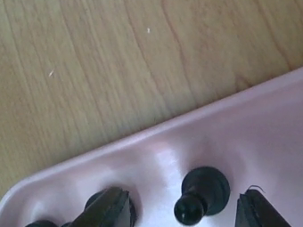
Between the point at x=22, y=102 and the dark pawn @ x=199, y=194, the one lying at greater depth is the point at x=22, y=102.
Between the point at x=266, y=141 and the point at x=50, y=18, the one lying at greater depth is the point at x=50, y=18.
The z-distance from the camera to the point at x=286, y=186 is 11 cm.
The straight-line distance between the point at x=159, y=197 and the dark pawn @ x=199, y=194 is 2 cm.
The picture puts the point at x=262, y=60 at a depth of 11 cm.
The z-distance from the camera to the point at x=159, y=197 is 12 cm.
